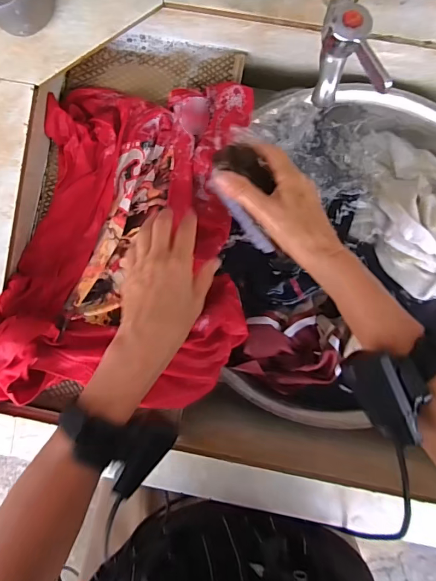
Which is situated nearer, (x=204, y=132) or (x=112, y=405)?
(x=112, y=405)

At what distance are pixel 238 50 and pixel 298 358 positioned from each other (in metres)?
0.378

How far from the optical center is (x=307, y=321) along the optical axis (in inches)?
21.62

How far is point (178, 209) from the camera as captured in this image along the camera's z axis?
0.463 metres

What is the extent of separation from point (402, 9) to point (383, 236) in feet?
0.833

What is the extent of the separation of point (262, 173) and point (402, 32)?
0.188 metres

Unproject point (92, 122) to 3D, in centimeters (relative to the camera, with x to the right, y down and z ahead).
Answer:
(-14.8, -19.8, 45.0)

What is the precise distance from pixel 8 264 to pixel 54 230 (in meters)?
0.068

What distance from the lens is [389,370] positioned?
0.348 meters

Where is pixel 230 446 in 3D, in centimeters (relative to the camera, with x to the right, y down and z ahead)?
(0.8, 16.6, 49.5)

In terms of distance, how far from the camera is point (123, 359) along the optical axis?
1.129ft

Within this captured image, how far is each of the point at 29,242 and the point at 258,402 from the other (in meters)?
0.341

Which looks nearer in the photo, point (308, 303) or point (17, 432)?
point (17, 432)

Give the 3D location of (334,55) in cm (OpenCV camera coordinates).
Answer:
(9.2, -19.1, 32.9)

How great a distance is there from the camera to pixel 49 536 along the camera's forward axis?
1.022 feet

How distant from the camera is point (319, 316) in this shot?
54.6cm

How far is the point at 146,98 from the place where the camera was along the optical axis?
0.466 meters

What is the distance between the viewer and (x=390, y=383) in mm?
348

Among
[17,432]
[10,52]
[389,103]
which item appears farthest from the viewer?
[389,103]

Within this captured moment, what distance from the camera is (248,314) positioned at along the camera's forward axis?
54.8cm

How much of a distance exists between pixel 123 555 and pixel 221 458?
144 millimetres

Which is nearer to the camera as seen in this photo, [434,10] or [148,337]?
[148,337]

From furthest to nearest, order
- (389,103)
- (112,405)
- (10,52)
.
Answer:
(389,103) → (10,52) → (112,405)
